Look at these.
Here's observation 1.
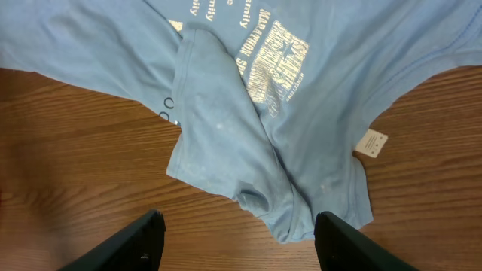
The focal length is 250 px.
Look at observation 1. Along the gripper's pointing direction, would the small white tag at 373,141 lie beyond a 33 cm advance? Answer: No
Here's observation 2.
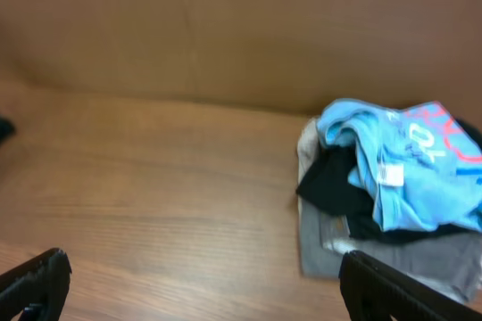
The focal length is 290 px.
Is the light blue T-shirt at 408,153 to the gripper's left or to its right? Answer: Right
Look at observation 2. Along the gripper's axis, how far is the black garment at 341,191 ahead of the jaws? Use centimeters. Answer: 29.7 cm
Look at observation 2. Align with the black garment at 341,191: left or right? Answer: Right
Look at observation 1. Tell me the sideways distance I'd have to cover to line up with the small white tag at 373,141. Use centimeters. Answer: 13.9 cm to the right
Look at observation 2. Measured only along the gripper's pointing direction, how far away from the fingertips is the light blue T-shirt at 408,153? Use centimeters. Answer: 28.6 cm
